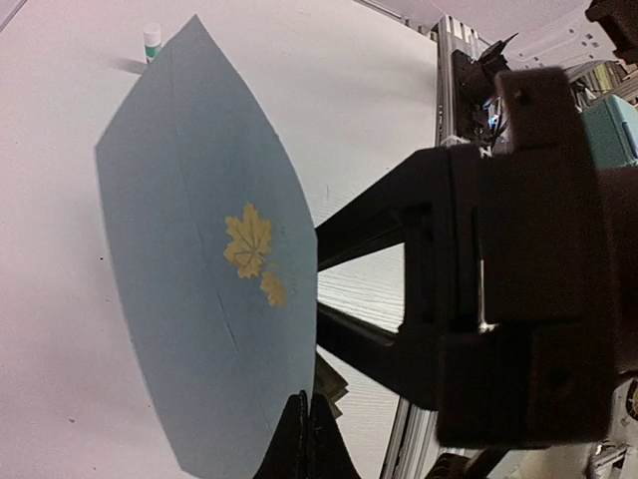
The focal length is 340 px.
[request] Depth reading at the point at (314, 431)? (Unit: m) Return JSON.
[reply] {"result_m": 0.071}
[request] How far into the scene is the point at (384, 130), counting from the camera? (Unit: m) Return JSON.
[reply] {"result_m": 0.453}
[request] I'd like the distance from the camera to the point at (575, 79). (Unit: m) Return JSON.
[reply] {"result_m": 0.548}
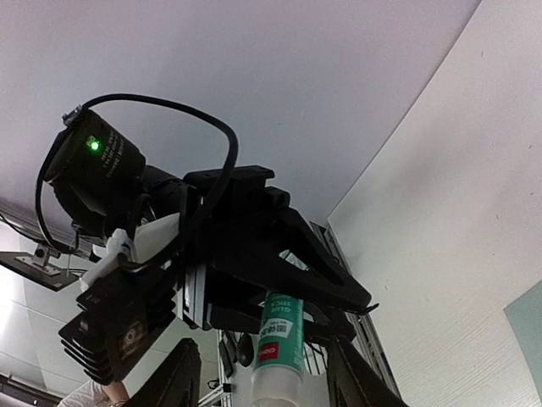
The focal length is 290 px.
[request] Depth reading at the point at (47, 270)? (Unit: m) Return JSON.
[reply] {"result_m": 0.584}
[request] How far into the scene is the point at (329, 291), counting from the camera? (Unit: m) Return JSON.
[reply] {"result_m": 0.130}
[request] I'd like the distance from the camera to the point at (314, 326). (Unit: m) Return JSON.
[reply] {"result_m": 0.138}
